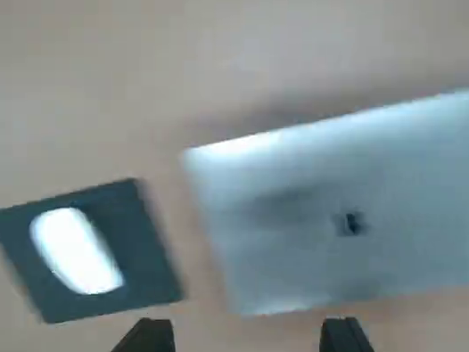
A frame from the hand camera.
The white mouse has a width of 11.6 centimeters.
